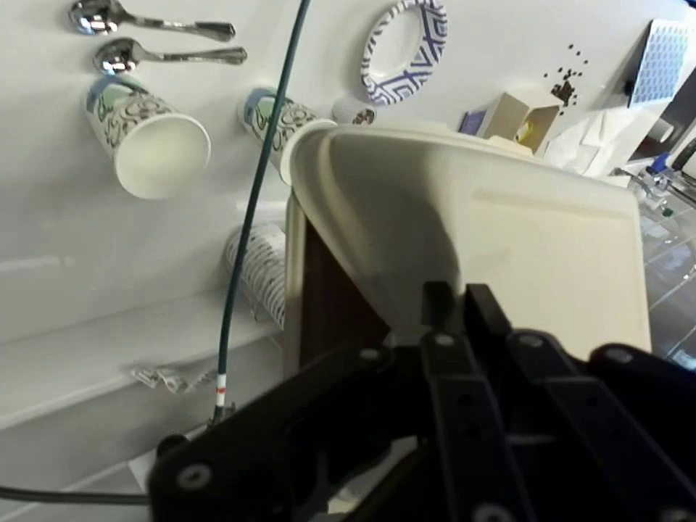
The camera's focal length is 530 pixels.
The estimated depth of the spot at pixel [288, 394] from the camera is 10.5 cm.
The estimated depth of the spot at pixel [46, 174] from the camera is 53.6 cm.
The estimated depth of the spot at pixel [642, 37] from the camera is 122.0 cm.
The estimated depth of the spot at pixel [71, 284] from the camera is 65.5 cm.
The estimated depth of the spot at pixel [545, 196] from the camera is 19.6 cm.
The estimated depth of the spot at pixel [188, 212] from the camera is 69.5 cm.
The camera sees the spot at pixel [459, 417] at a depth of 9.1 cm.
